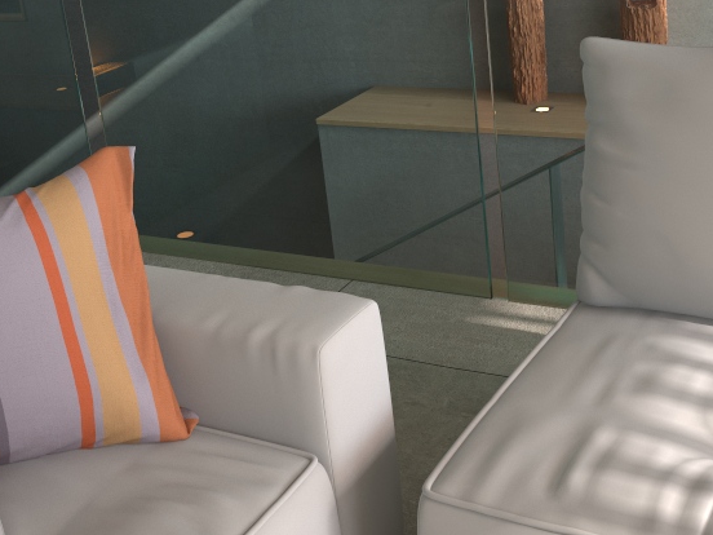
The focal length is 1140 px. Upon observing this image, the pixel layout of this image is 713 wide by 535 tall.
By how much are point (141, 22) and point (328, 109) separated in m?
0.68

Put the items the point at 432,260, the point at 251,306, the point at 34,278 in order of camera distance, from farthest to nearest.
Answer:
the point at 432,260 > the point at 251,306 > the point at 34,278

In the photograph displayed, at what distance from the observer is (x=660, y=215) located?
2018 mm

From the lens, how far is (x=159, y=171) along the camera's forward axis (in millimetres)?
3619

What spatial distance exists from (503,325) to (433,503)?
1.37 metres

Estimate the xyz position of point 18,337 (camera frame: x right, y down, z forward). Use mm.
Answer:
(-516, 106, 1766)

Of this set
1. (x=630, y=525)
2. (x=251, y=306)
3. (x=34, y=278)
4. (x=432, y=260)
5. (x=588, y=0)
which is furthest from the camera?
(x=432, y=260)

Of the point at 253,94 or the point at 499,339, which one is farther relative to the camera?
the point at 253,94

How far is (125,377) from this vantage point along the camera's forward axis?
1824 millimetres

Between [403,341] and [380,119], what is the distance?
61cm

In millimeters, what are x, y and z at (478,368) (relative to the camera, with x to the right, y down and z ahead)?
(298, 244, 2829)

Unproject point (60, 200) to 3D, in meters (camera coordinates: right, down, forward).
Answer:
(-0.47, -0.11, 1.82)

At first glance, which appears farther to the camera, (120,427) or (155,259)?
(155,259)

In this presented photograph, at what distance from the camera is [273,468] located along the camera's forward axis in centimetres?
179

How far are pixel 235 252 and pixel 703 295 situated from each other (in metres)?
1.85

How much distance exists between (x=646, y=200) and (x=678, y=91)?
0.66ft

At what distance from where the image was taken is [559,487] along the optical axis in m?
1.66

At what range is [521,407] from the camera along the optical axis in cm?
186

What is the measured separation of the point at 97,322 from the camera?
1810 mm

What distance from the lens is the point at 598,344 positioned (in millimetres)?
2034

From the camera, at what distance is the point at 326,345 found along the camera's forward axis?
70.3 inches

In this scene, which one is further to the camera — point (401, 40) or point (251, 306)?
point (401, 40)

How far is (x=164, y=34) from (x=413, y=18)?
2.80 feet
